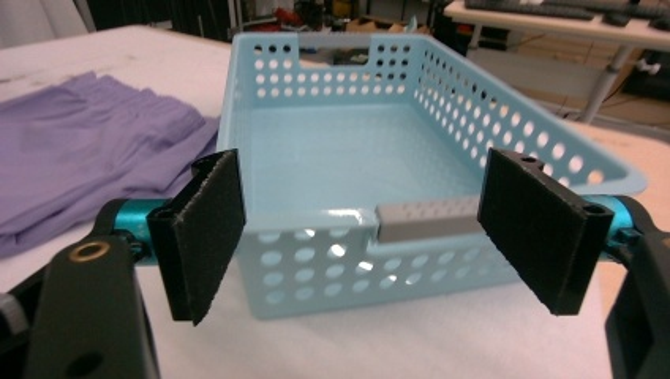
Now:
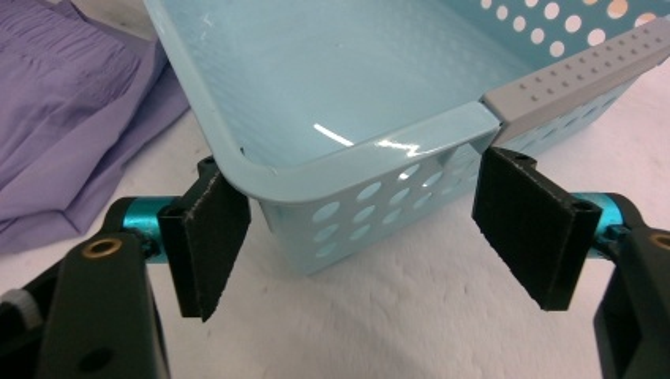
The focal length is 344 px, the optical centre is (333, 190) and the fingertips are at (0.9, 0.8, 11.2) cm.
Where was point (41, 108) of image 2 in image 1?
[146, 136]
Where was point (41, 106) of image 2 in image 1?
[146, 135]
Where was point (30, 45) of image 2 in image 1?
[131, 107]
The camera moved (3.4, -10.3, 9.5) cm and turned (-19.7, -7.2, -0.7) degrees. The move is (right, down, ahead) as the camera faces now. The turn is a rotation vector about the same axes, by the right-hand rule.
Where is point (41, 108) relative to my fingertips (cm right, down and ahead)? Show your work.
Same point in image 1: (146, 136)
Lens distortion: small
Without the rotation = (146, 136) rotated by (19.7, 7.2, 0.7) degrees = (182, 8)
Shift in x = 182 - 41 = 141 px
Pixels from centre = 182 - 333 = -151 px
Depth = (focal length · move right - pixels from centre · move ahead) / shift = (344 · 3.4 - (-151) · 9.5) / 141 = (1169.6 - (-1434.5)) / 141 = 2604.1 / 141 = 18.5 cm
Right of the camera ≈ -15.9 cm
Down from the camera ≈ -4.5 cm
Offset = (right, down, depth) - fingertips = (-15.9, -4.5, 18.5) - (0.9, 0.8, 11.2) = (-16.8, -5.3, 7.3) cm
Is that point where the fingertips would close? no
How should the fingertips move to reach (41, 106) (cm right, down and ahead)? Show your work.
Same point in image 1: (146, 135)
Lens distortion: small
Without the rotation = (146, 135) rotated by (19.7, 7.2, 0.7) degrees = (182, 7)
Shift in x = 182 - 41 = 141 px
Pixels from centre = 182 - 333 = -151 px
Depth = (focal length · move right - pixels from centre · move ahead) / shift = (344 · 3.4 - (-151) · 9.5) / 141 = (1169.6 - (-1434.5)) / 141 = 2604.1 / 141 = 18.5 cm
Right of the camera ≈ -15.9 cm
Down from the camera ≈ -4.5 cm
Offset = (right, down, depth) - fingertips = (-15.9, -4.5, 18.5) - (0.9, 0.8, 11.2) = (-16.8, -5.3, 7.3) cm
Is that point where the fingertips would close? no
